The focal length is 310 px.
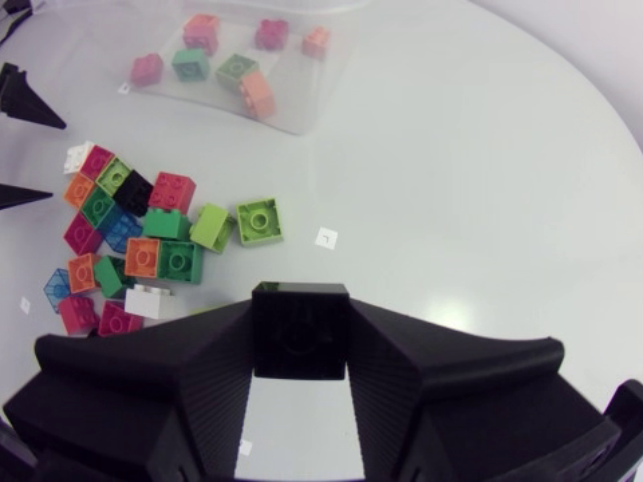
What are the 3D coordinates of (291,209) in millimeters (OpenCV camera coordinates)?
(-25, -26, 252)

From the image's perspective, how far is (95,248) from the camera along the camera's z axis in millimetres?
225

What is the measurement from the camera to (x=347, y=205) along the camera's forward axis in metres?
0.255

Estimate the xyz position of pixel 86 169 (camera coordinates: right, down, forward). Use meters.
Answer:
(-0.231, -0.068, 0.229)

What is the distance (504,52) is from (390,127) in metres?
0.254

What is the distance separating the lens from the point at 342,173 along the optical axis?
0.261 metres

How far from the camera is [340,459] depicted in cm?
21.2

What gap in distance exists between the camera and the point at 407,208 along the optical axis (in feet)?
0.846

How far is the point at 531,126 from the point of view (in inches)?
11.37

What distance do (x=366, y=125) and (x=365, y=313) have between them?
231 mm

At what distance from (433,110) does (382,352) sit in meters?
0.288

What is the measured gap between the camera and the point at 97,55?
11.13 inches

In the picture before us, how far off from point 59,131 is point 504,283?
1.733 feet

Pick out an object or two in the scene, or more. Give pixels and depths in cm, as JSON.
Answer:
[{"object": "black brick", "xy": [299, 328], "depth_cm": 9.8}]

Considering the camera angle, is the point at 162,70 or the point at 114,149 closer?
the point at 162,70

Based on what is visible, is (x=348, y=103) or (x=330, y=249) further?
(x=348, y=103)

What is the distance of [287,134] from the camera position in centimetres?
26.5

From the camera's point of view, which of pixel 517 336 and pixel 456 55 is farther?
pixel 456 55
